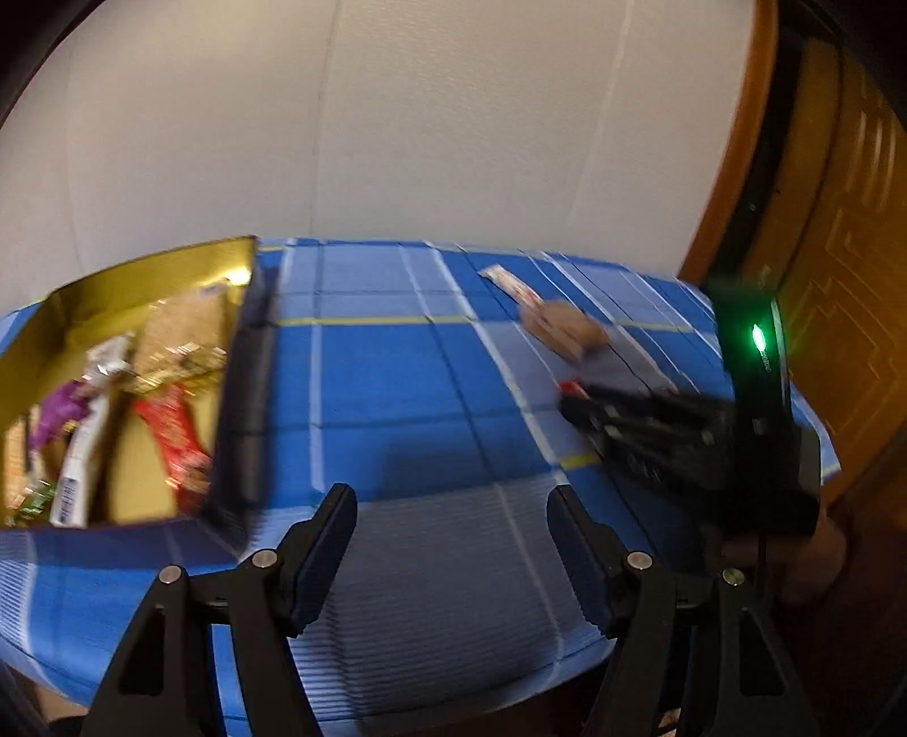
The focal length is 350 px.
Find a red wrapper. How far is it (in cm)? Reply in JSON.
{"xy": [173, 437], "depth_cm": 13.9}
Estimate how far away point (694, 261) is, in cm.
63.7
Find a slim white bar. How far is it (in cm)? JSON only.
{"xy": [511, 282], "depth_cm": 34.9}
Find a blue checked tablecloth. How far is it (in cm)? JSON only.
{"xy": [409, 392], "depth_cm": 23.0}
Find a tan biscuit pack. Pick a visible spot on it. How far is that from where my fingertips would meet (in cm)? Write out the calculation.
Where the fingertips would meet: pixel (451, 485), depth ~ 13.1 cm
Tan biscuit pack: pixel (567, 332), depth ~ 27.8 cm
Forward = object depth - fingertip depth = 27.8 - 13.1 = 14.7 cm
Right of the fingertips ~ 9.7 cm
Down from the fingertips ~ -8.6 cm
Straight-line distance = sqrt(forward**2 + right**2 + down**2) = sqrt(14.7**2 + 9.7**2 + (-8.6)**2) = 19.6 cm
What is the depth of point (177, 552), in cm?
10.5
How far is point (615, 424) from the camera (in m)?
0.185
